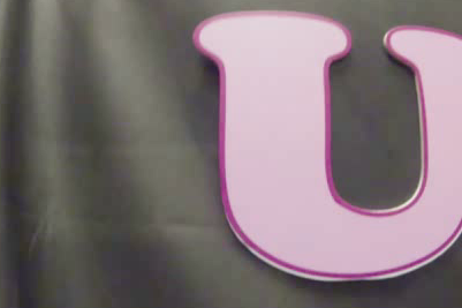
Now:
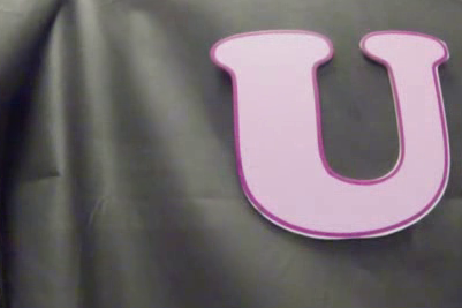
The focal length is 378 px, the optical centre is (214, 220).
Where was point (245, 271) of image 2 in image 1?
[238, 292]
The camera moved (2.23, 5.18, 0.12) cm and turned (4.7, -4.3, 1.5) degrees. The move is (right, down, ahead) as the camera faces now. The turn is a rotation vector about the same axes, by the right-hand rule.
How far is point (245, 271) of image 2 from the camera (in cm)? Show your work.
In image 1: (238, 292)
Lens distortion: too large to triangulate
Depth by eye: about 33.4 cm
